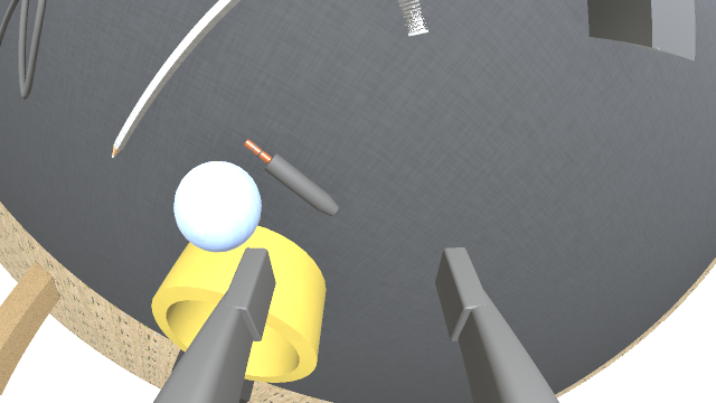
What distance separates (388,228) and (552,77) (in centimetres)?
10.9

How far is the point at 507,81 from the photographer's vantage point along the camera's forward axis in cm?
10.3

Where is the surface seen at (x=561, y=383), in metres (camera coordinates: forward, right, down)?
(0.300, 0.313, 0.280)

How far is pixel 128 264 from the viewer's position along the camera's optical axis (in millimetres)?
171

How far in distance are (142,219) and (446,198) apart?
181mm

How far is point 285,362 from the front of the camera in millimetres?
150

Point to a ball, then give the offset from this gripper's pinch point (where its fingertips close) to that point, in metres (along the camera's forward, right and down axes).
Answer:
(217, 206), offset (0.002, -0.051, -0.021)

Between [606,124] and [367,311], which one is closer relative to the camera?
[606,124]

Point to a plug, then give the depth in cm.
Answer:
(295, 180), 12.1 cm

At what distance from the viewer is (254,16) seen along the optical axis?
92 millimetres

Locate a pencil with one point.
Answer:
[171,68]

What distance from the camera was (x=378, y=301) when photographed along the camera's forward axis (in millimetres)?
175

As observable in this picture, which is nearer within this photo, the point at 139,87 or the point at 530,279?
the point at 139,87

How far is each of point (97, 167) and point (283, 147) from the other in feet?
0.429

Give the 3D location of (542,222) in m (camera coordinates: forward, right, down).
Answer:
(0.140, 0.105, 0.012)

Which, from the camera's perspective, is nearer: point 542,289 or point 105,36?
point 105,36

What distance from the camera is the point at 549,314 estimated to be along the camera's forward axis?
18.9 cm

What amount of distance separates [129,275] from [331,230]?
184 millimetres

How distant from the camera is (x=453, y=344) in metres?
0.205

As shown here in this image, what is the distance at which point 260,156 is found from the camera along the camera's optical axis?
0.386 ft
